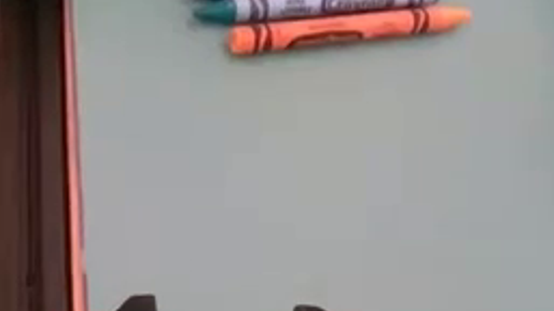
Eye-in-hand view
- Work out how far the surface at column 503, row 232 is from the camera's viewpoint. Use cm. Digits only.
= 22.4
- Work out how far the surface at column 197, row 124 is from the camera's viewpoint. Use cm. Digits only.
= 21.0
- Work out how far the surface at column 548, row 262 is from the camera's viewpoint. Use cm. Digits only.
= 22.3
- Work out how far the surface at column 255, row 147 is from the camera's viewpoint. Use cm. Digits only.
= 21.2
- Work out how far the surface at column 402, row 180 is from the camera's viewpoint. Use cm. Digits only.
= 22.2
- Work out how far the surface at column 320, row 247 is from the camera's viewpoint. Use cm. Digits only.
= 19.9
